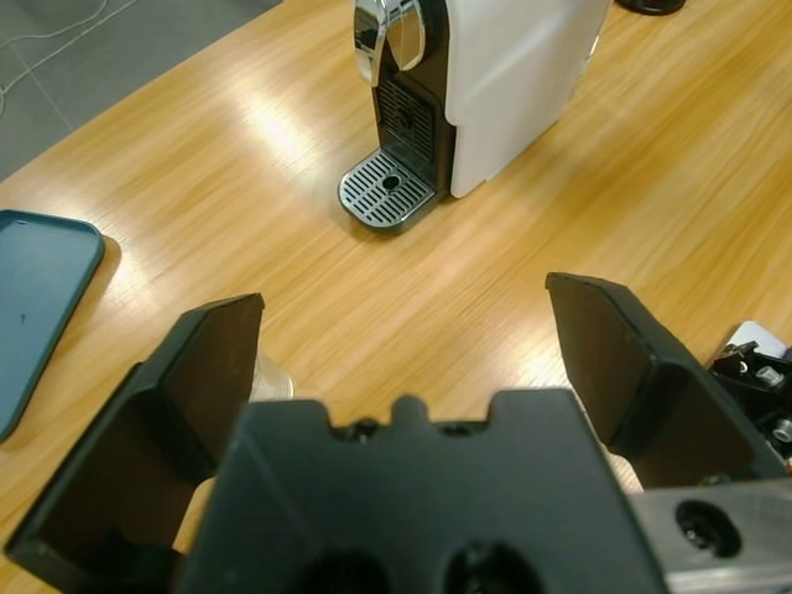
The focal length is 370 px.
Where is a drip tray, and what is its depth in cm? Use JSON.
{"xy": [380, 192], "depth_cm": 36.6}
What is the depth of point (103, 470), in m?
0.06
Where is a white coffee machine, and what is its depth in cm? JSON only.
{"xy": [472, 77], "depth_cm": 25.9}
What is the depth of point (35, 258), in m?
0.38
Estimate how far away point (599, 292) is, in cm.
9.6
